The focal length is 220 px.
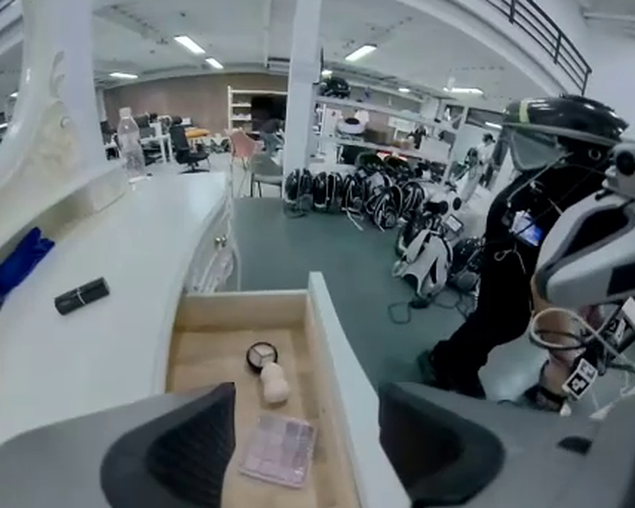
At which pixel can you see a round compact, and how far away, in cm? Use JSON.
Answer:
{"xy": [261, 356], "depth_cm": 32.1}

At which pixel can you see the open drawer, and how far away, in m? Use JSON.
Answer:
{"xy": [334, 384], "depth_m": 0.225}

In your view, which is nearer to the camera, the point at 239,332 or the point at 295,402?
the point at 295,402

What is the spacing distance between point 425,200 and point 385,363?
7.310 feet

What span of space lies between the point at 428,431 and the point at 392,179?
2875 mm

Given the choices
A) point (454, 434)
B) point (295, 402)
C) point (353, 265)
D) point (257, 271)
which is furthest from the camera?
point (353, 265)

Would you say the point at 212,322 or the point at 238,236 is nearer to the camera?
the point at 212,322

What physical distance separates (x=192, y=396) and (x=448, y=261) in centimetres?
164.9

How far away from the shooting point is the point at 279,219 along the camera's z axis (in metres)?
2.252

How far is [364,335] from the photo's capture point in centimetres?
123.2

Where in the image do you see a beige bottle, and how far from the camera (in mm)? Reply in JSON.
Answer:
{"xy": [273, 384], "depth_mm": 270}

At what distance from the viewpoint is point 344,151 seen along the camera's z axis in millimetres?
3027

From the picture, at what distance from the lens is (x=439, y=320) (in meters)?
1.384

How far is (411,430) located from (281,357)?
31.5 centimetres

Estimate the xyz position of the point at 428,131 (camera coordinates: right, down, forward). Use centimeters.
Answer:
(159.1, -179.3, 289.7)

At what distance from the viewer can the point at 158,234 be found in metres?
0.351

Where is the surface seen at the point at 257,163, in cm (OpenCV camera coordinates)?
(-73.5, -114.1, 266.0)

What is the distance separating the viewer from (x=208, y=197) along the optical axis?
1.669ft

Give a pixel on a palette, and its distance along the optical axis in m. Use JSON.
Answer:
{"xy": [279, 450], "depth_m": 0.220}

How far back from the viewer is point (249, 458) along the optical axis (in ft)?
0.678

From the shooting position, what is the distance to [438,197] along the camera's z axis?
2555mm

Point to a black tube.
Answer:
(80,295)
